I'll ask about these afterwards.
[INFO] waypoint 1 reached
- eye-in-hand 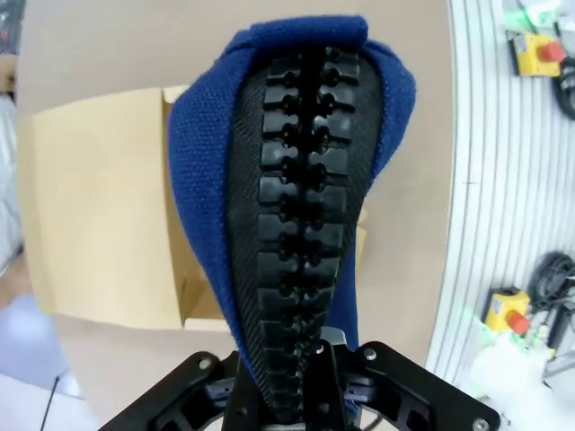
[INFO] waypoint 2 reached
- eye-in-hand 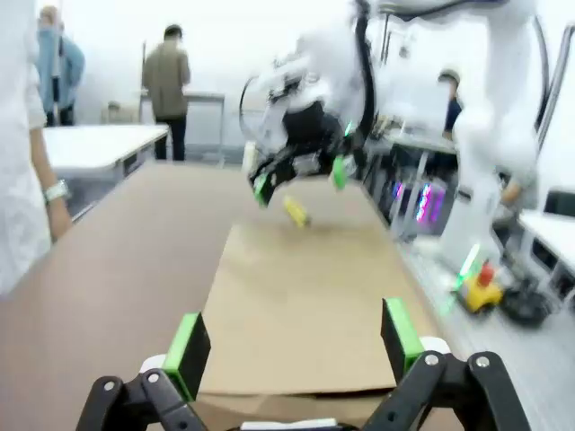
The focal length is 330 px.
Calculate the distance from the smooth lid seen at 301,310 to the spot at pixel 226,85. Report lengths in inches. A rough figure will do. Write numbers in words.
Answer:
One hundred fifty-one inches
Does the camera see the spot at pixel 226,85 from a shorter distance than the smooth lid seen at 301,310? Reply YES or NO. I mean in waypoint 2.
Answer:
NO
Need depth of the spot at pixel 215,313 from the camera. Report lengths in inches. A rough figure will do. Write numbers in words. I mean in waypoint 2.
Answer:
Ten inches
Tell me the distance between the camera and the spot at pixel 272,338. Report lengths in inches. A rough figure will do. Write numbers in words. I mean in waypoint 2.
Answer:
Nine inches
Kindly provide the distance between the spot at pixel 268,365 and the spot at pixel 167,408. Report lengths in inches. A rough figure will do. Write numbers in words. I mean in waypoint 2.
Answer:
Six inches
